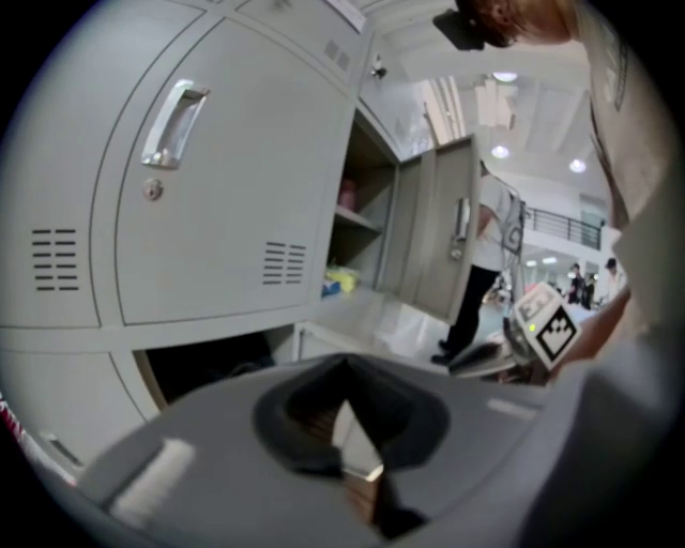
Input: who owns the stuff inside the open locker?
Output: i can't tell who owns it from the photo.
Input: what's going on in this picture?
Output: a gripper is in front of a bank of grey lockers, some of them open, with people standing in a bright indoor space behind.
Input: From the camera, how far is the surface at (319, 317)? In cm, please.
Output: 31.3
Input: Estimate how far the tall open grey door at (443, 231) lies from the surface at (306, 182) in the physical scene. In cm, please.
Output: 29.5
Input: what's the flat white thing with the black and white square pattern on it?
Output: a fiducial marker tag
